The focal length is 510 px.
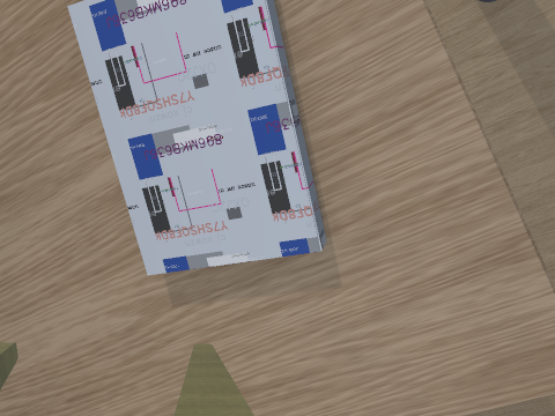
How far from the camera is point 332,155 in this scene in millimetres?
367

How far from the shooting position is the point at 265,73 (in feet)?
1.116

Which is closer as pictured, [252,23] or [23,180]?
[252,23]

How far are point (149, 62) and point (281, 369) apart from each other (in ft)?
0.859

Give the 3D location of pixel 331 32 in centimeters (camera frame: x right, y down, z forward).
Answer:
(3.6, -11.8, 34.5)

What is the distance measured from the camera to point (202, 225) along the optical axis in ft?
1.249

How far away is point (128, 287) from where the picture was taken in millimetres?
438

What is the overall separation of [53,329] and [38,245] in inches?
3.29

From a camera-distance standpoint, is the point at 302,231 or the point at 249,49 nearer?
the point at 249,49

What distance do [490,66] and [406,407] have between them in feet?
3.239

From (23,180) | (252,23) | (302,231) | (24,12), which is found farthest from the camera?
(23,180)

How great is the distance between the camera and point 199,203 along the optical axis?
14.83 inches

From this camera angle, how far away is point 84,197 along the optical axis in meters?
0.425

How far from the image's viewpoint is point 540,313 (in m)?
0.362

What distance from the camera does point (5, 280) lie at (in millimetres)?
470

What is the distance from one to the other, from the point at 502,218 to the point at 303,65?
171 millimetres

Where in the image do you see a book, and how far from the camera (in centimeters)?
(201, 128), 36.1 centimeters

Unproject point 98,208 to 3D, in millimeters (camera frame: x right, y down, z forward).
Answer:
(-150, 0, 425)
